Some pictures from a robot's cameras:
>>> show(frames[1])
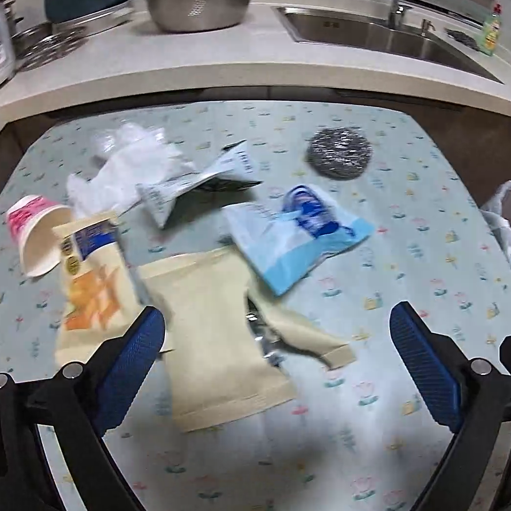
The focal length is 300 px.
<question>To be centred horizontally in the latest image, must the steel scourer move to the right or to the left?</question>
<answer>left</answer>
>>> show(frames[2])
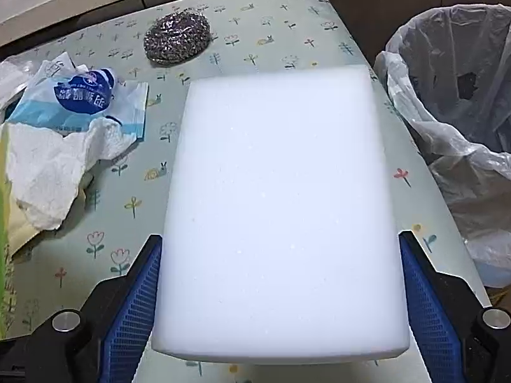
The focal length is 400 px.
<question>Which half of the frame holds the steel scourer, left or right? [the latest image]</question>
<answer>left</answer>
